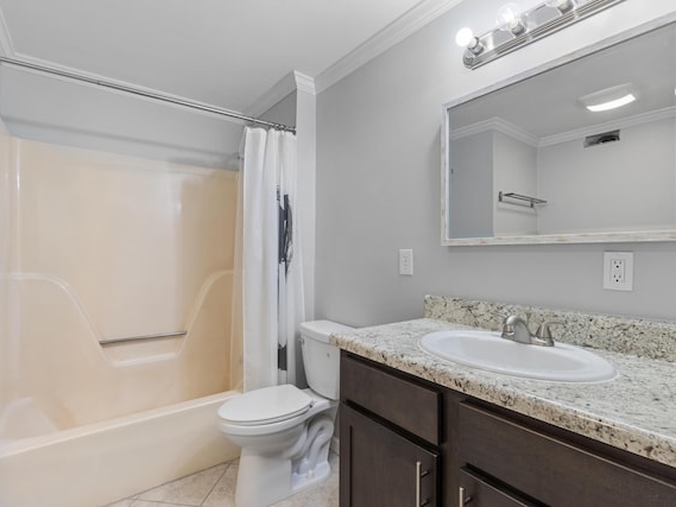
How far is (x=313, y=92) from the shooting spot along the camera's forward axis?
2.23 metres

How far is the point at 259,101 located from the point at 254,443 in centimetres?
221

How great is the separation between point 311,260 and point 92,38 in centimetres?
171

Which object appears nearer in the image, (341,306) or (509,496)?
(509,496)

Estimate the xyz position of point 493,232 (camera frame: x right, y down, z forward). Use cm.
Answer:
(58, -8, 131)

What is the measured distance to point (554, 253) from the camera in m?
1.16

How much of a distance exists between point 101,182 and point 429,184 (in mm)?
2014

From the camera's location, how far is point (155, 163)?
233 centimetres

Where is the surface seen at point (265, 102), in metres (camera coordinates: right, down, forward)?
(-0.53, -1.09, 2.48)

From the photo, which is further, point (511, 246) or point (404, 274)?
point (404, 274)

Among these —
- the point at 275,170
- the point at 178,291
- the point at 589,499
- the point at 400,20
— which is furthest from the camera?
the point at 178,291

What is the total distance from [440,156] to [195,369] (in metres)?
2.06

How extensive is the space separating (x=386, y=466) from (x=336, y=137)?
5.61 feet

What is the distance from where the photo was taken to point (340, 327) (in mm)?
1913

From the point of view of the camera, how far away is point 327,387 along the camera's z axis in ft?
5.79

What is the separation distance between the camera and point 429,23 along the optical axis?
1.55 metres

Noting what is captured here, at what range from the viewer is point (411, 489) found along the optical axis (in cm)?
90

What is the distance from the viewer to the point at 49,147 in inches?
77.7

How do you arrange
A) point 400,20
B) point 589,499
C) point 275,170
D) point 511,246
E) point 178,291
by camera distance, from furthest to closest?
point 178,291
point 275,170
point 400,20
point 511,246
point 589,499

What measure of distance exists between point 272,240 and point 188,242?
878 mm

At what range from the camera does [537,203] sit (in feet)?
3.92

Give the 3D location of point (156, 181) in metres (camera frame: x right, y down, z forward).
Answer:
(-1.26, -0.50, 2.33)
